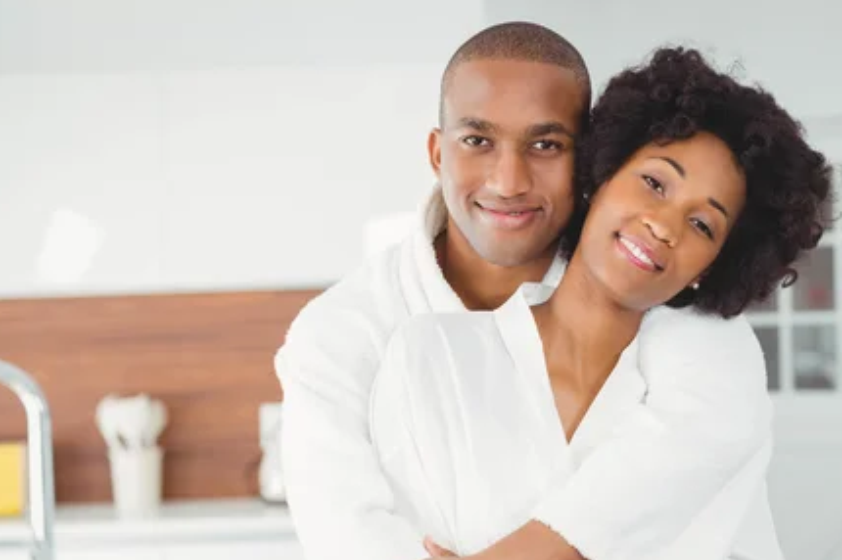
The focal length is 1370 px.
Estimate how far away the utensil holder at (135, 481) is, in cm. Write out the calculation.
Opposite edges: (135, 448), (135, 517)
Real size ≈ 22.5 cm
Size in pixels = 517 − 448 = 69 px
Depth = focal length × real size / size in pixels = 1370 × 22.5 / 69 = 446.7 cm
